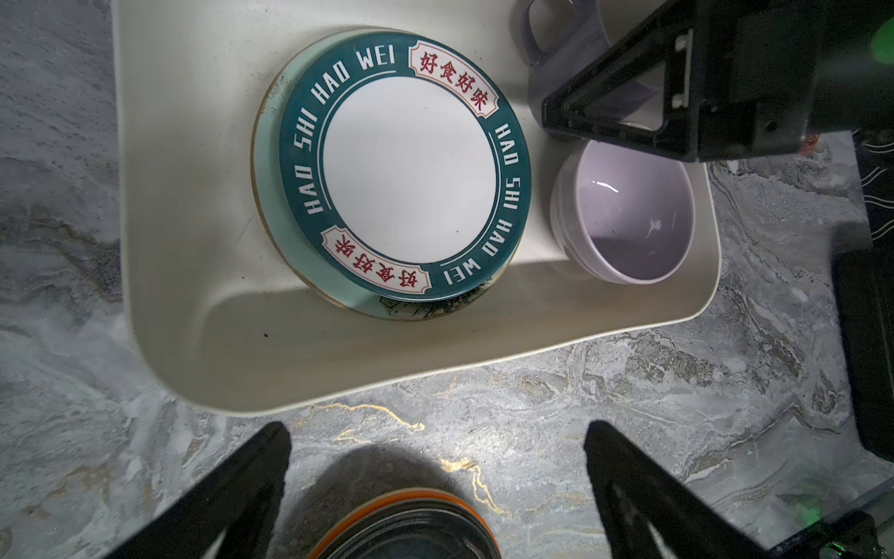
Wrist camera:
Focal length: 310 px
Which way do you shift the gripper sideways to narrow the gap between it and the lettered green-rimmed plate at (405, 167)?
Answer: left
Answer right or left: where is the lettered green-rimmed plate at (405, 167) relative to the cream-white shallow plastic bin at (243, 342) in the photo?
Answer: right
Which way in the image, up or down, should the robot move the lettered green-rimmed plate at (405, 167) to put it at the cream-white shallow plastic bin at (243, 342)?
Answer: down
